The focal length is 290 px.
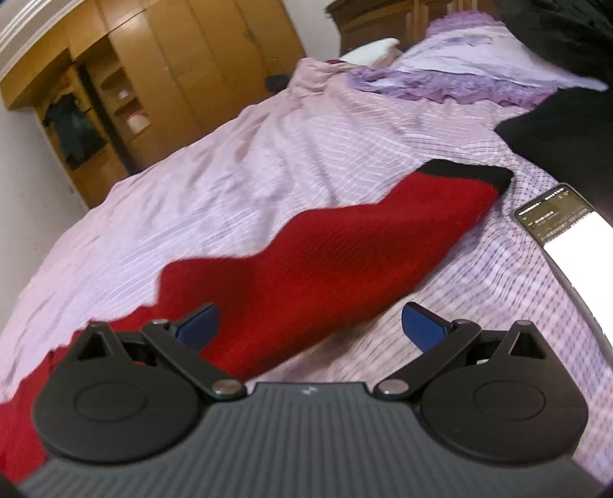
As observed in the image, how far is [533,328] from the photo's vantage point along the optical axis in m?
0.07

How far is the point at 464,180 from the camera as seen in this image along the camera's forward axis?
8.79 inches

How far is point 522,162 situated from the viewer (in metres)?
0.22

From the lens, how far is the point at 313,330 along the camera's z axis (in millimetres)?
173

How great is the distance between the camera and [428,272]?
183mm

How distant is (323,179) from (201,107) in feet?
8.42

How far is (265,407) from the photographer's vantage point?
0.05 metres

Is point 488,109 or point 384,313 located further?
point 488,109

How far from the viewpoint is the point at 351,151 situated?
37.2cm

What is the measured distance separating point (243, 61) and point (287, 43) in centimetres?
46.6

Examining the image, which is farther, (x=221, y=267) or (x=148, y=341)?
(x=221, y=267)

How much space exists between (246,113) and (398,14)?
2.836 feet

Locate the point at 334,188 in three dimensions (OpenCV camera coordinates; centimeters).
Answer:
(2.5, -5.9, 32.1)

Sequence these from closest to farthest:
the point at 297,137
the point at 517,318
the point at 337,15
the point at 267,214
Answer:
the point at 517,318 → the point at 267,214 → the point at 297,137 → the point at 337,15

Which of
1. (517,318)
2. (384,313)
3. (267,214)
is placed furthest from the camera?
(267,214)

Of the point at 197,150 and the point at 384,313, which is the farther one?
the point at 197,150

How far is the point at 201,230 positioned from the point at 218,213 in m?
0.04

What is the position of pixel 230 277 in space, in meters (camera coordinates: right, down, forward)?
(-0.067, 0.030, 0.227)

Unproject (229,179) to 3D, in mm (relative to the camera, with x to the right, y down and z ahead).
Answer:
(-148, -110, 489)

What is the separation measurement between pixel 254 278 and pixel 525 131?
1.062 ft

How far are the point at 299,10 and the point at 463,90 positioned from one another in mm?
2376

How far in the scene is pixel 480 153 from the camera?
0.26 m

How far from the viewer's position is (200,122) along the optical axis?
2.43 meters
